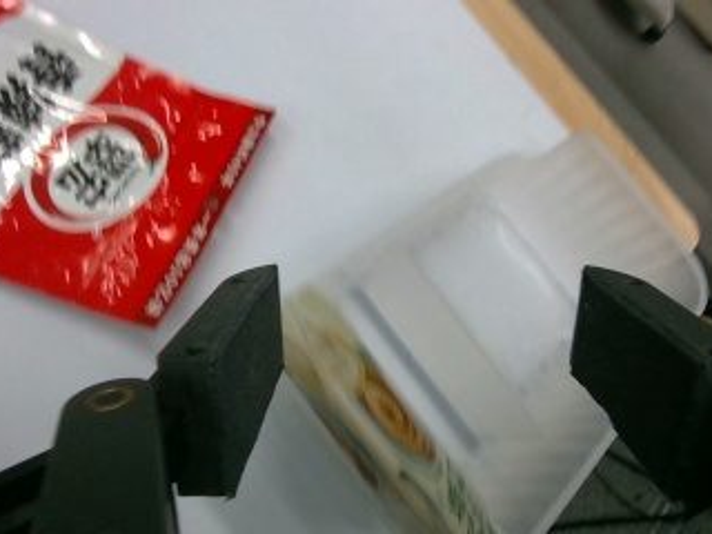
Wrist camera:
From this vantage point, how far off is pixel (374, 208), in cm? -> 32.7
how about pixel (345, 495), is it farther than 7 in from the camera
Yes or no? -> Yes
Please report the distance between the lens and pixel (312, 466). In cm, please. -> 25.8
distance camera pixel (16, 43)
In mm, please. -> 283
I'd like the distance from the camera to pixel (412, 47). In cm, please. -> 39.2
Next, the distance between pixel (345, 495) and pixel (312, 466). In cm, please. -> 2.4
